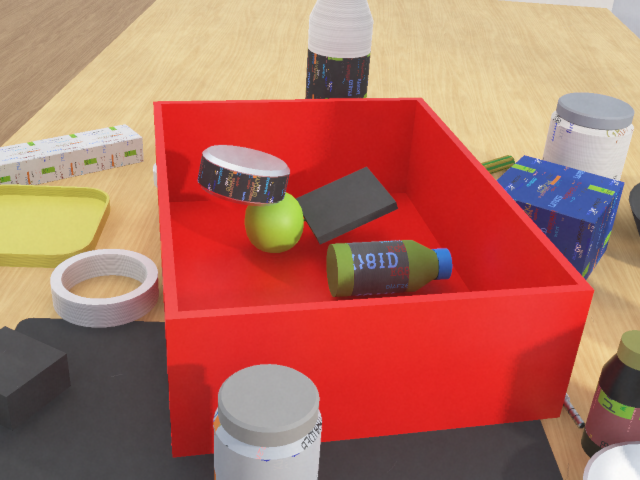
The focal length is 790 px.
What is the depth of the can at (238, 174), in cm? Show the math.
Real span ≈ 8.2 cm
Edges: (200, 166), (286, 185)
Apparent span = √((286 − 200)² + (185 − 166)²) = 88 px
Distance from the camera = focal length × real span ÷ apparent span = 790 × 8.2 ÷ 88 = 73.6 cm
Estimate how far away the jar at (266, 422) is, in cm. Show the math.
Real span ≈ 6.3 cm
Edges: (214, 422), (321, 422)
Apparent span = 321 − 214 = 107 px
Distance from the camera = focal length × real span ÷ apparent span = 790 × 6.3 ÷ 107 = 46.5 cm
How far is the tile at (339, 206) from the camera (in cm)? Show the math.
Real span ≈ 8.5 cm
Edges: (307, 221), (383, 187)
Apparent span = √((383 − 307)² + (221 − 187)²) = 83 px
Distance from the camera = focal length × real span ÷ apparent span = 790 × 8.5 ÷ 83 = 80.9 cm
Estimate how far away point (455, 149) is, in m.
0.786
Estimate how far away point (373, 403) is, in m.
0.575
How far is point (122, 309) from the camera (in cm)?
68.7
